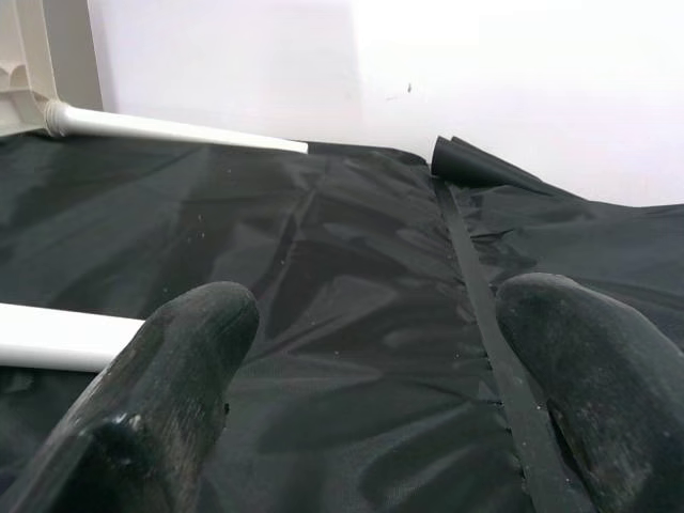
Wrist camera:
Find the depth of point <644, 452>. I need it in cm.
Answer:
6.0 centimeters.
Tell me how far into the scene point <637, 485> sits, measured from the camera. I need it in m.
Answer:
0.062 meters.
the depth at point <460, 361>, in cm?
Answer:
22.2 centimeters.
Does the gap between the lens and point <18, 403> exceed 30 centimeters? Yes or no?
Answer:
No.
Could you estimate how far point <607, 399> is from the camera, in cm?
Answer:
6.7 centimeters.
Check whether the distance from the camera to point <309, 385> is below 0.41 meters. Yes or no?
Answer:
Yes.
